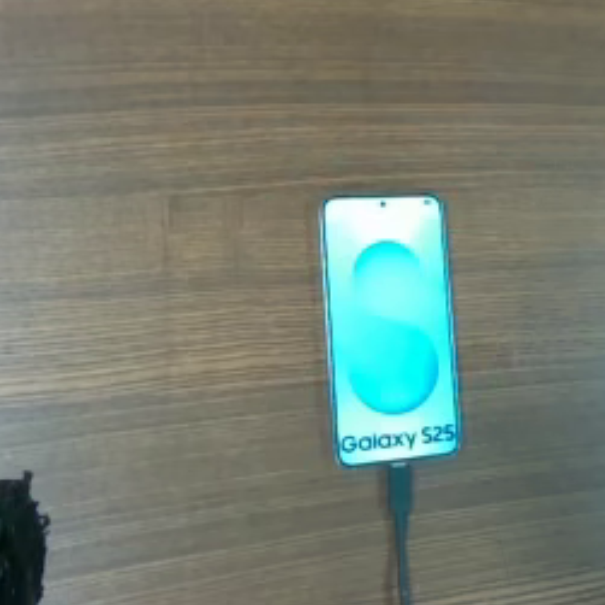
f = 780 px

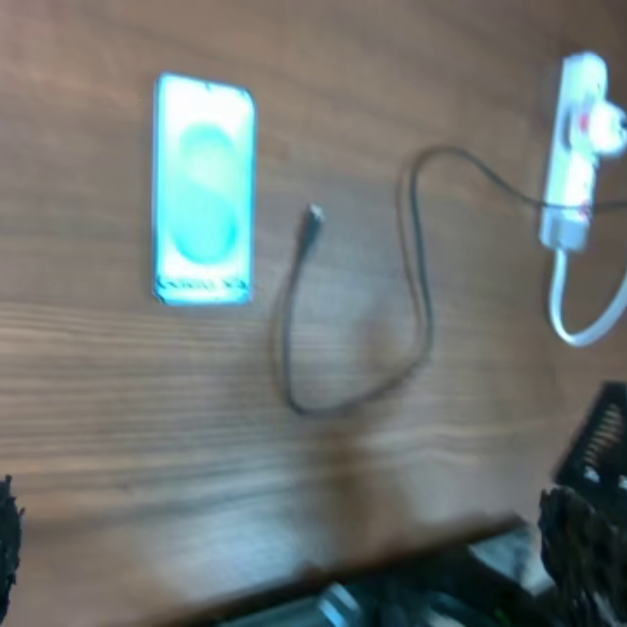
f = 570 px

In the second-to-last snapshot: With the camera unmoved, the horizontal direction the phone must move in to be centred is left.
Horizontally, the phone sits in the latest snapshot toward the left.
